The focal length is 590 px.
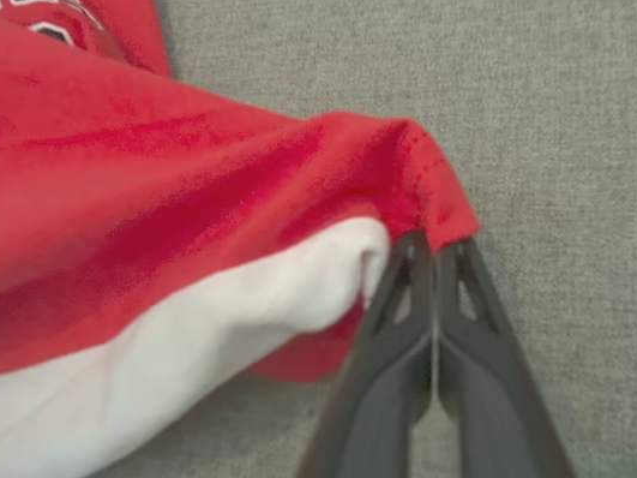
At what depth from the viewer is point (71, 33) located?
0.144 m

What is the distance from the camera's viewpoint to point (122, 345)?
112 mm

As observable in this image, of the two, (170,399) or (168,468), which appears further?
(168,468)

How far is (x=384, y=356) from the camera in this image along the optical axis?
0.247 ft

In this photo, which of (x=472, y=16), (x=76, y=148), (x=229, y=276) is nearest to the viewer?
(x=229, y=276)

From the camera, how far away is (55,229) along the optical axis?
103 millimetres

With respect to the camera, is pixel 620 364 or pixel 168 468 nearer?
pixel 620 364

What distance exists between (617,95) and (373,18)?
0.222 ft

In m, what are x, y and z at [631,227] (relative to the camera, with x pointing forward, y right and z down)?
(0.115, 0.064, -0.002)

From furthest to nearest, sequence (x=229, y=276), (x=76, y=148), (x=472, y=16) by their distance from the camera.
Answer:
1. (x=472, y=16)
2. (x=76, y=148)
3. (x=229, y=276)

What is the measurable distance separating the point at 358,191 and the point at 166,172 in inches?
1.28

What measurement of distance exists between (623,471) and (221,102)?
0.104 meters

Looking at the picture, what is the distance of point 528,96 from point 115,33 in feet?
0.365

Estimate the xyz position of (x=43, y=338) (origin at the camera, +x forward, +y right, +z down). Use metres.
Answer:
(0.124, -0.052, 0.019)

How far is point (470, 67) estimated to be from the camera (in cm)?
14.1

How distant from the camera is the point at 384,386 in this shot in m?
0.072

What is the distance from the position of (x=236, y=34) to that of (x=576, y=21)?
94 mm

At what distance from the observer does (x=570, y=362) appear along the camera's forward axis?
0.112 metres

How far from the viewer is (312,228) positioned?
10.4cm

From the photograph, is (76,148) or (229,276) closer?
(229,276)

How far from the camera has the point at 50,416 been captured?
4.83 inches

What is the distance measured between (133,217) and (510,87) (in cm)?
8.8

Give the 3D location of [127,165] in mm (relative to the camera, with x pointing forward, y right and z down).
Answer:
(115, -35, -14)
